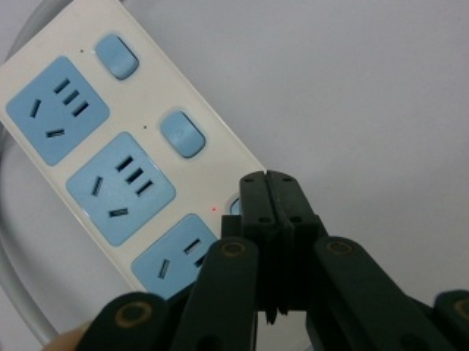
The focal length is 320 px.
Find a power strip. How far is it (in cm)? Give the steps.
Pixel: (113, 168)
Edge pixels: (64, 200), (193, 89)
Size in the image = √((193 − 64)² + (200 − 89)²) = 170 px
True size ≈ 6.8 cm
Distance from the camera = focal length × true size ÷ size in the image = 320 × 6.8 ÷ 170 = 12.8 cm
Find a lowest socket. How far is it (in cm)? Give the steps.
Pixel: (175, 262)
Edge pixels: (144, 287), (210, 229)
Size in the image = √((210 − 144)² + (287 − 229)²) = 88 px
True size ≈ 3.4 cm
Distance from the camera = focal length × true size ÷ size in the image = 320 × 3.4 ÷ 88 = 12.4 cm
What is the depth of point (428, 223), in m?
0.142
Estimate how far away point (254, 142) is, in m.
0.149
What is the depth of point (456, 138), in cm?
14.3
